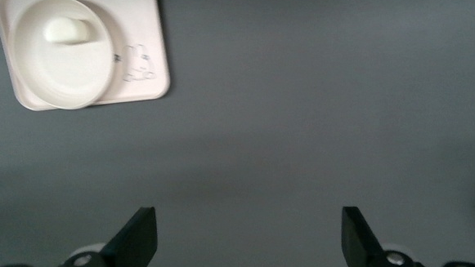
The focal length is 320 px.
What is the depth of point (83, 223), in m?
0.635
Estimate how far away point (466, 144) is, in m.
0.530
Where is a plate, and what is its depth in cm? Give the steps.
Position in the image: (68, 74)
Endpoints: (22, 12), (103, 93)
Span in pixels = √((103 - 22)² + (93 - 12)²) = 115 px
Actual span ≈ 20.4 cm
Depth = focal length × actual span / span in pixels = 320 × 20.4 / 115 = 56.8 cm
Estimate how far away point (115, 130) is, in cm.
59.2
